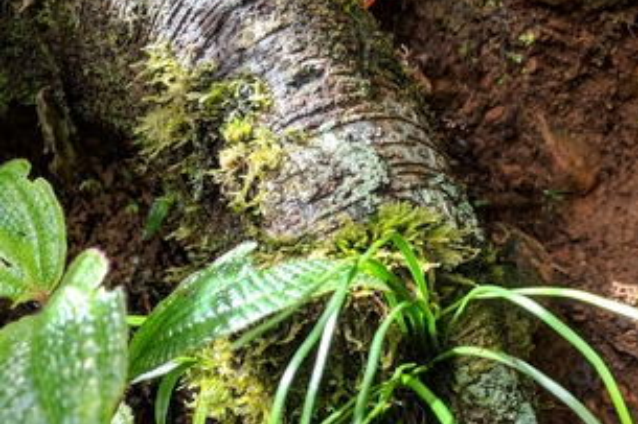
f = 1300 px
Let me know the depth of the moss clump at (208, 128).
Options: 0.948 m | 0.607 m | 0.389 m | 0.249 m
0.607 m
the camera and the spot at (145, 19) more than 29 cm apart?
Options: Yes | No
Yes
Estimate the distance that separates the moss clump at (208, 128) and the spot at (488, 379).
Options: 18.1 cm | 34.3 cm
18.1 cm
